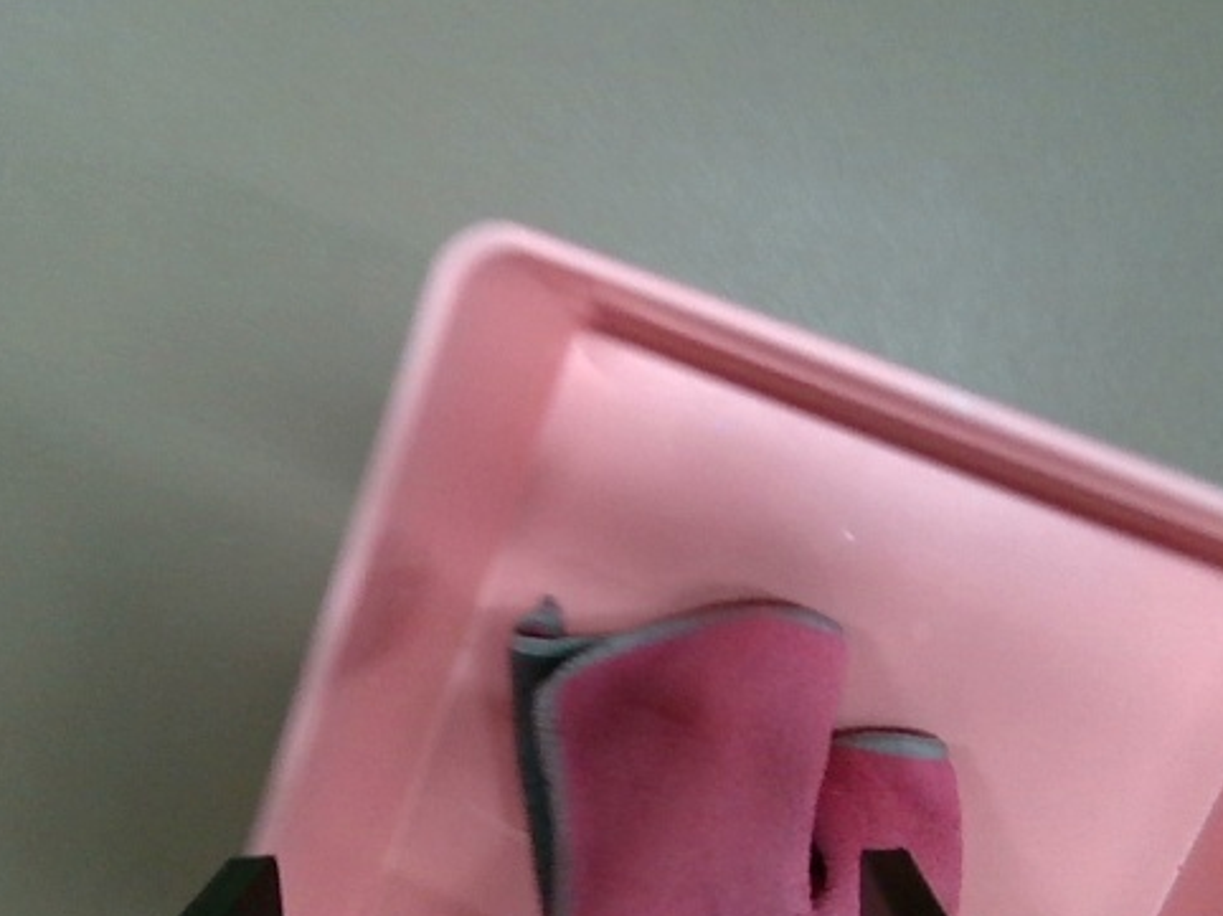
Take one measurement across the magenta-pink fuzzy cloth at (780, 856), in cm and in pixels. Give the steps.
Real span ≈ 12.5 cm
Edge pixels: (537, 870), (960, 847)
Apparent span = √((960 - 537)² + (870 - 847)²) = 424 px
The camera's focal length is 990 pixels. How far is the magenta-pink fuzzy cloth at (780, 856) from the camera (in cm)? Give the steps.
Depth = focal length · real span / apparent span = 990 · 12.5 / 424 = 29.2 cm
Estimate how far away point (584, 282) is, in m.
0.210
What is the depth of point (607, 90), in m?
0.277
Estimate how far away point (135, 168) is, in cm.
29.3
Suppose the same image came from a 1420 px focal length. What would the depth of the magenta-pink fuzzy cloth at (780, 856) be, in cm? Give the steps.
Depth = focal length · real span / apparent span = 1420 · 12.5 / 424 = 41.9 cm
